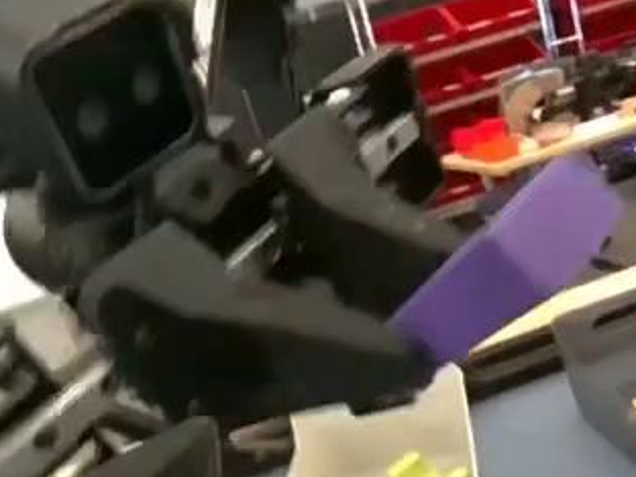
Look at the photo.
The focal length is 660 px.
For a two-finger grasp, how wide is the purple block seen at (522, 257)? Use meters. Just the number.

0.015

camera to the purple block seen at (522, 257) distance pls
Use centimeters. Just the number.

10.1

